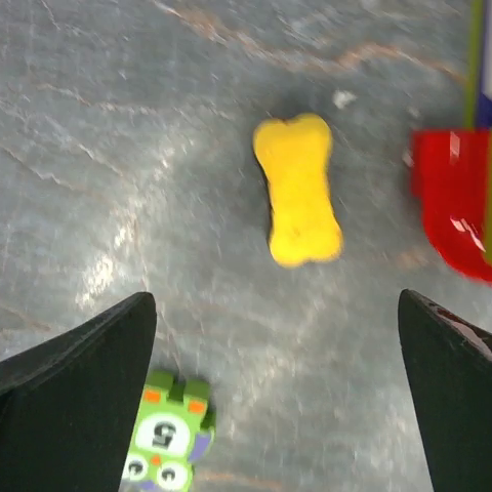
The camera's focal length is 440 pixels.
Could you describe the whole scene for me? A yellow object lies on a gray, veined, shiny surface between two dark gripper fingers. A bright green piece with big white circles is partly visible at the lower left, and a red plastic item with green and blue parts beside it is at the right edge.
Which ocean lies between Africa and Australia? The Indian Ocean lies between Africa and Australia.
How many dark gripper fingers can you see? There are two dark gripper fingers in view.
Tell me if the green numbered block near column 165, row 441 is further right than the fingers. Answer yes or no. no
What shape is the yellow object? Like a dog bone
